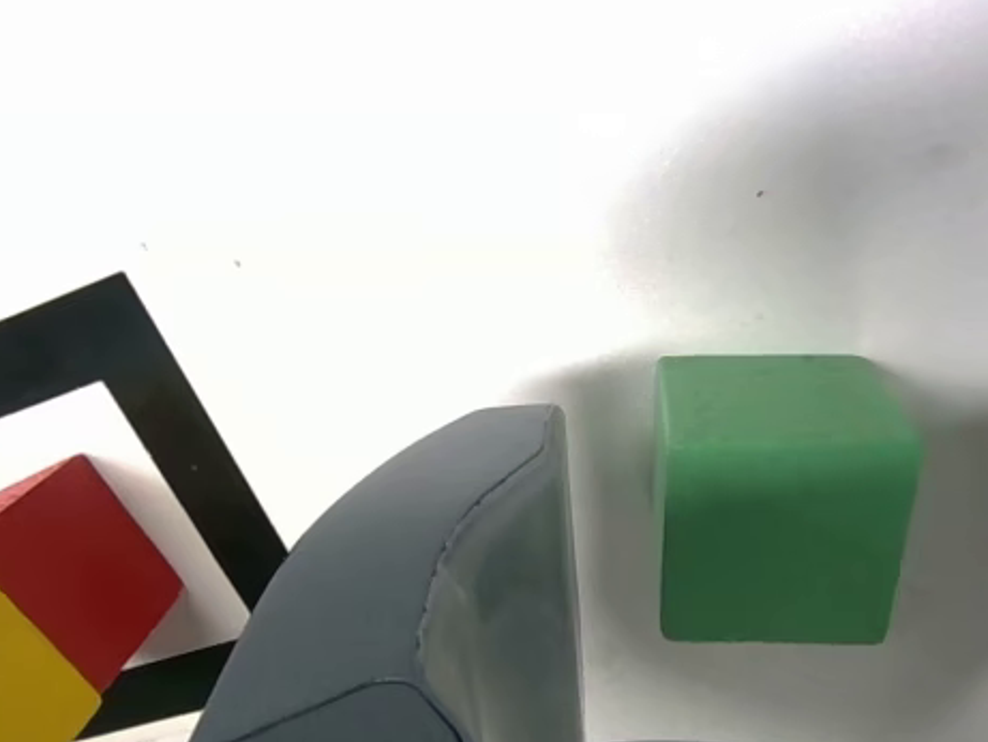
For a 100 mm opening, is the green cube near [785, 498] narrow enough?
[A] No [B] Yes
B
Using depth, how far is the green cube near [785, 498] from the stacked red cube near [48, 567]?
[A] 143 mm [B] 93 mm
A
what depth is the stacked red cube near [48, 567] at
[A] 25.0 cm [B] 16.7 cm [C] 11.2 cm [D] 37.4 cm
B
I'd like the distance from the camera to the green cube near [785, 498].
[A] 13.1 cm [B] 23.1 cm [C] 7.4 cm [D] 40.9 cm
A
